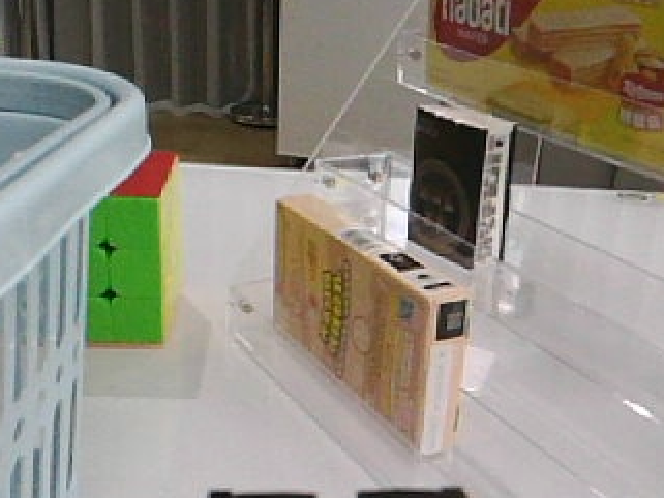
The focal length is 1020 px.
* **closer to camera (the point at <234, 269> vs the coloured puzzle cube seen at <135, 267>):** the coloured puzzle cube seen at <135, 267>
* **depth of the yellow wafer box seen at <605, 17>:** 0.459 m
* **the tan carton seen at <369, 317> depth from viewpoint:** 0.495 m
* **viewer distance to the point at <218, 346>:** 0.590 m
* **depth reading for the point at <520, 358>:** 0.582 m
